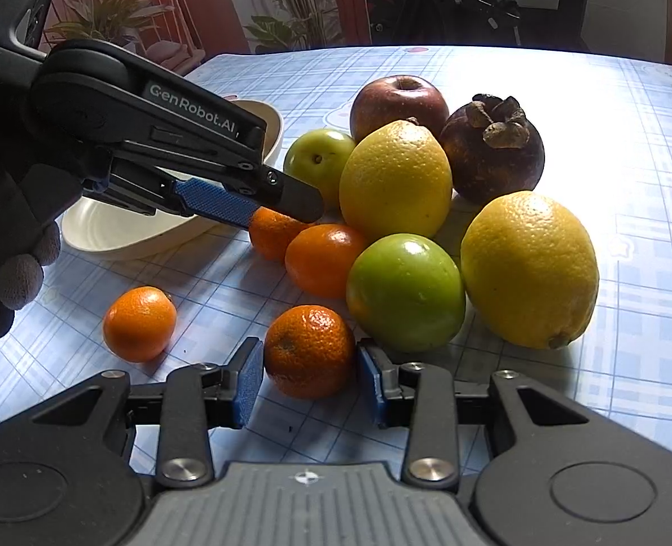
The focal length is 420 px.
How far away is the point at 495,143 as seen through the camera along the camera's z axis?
0.599 feet

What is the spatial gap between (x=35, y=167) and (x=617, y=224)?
27.2 centimetres

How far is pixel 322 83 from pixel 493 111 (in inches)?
10.24

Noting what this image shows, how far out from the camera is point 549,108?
0.281m

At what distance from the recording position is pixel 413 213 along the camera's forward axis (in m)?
0.190

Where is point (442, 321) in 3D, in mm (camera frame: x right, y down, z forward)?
(39, 18, 151)

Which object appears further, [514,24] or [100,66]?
[514,24]

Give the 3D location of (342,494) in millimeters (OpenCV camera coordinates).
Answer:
(1, 32, 54)

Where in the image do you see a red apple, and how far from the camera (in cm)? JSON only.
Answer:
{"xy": [399, 105], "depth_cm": 21.7}

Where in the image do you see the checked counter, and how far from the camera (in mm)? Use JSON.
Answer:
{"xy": [649, 188], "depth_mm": 200}

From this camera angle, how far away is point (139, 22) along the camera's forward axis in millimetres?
722

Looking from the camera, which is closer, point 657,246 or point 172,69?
point 657,246

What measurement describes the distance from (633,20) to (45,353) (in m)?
1.374

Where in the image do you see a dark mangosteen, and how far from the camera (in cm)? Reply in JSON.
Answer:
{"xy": [492, 149], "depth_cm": 18.7}

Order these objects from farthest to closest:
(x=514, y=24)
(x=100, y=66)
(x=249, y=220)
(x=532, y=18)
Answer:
1. (x=532, y=18)
2. (x=514, y=24)
3. (x=249, y=220)
4. (x=100, y=66)

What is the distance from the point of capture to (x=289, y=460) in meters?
0.154

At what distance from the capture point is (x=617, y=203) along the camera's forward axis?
200mm

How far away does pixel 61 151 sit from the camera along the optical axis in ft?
0.410

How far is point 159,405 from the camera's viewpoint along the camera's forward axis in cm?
8.5

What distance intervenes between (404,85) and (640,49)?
1.130 metres
